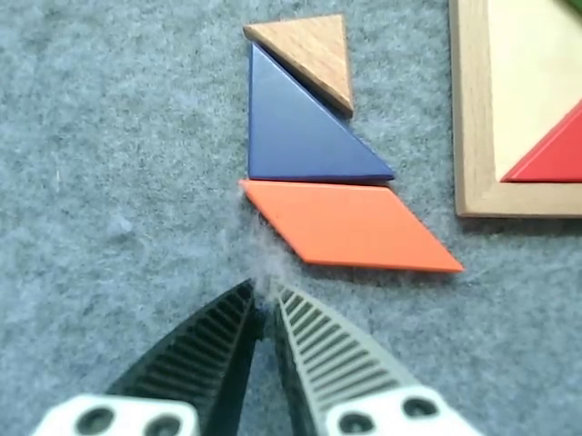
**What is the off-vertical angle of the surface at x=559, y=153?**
88 deg

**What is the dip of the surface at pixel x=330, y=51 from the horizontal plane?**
0 deg

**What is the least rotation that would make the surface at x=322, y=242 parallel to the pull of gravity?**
90 deg

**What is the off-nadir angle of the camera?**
8 deg

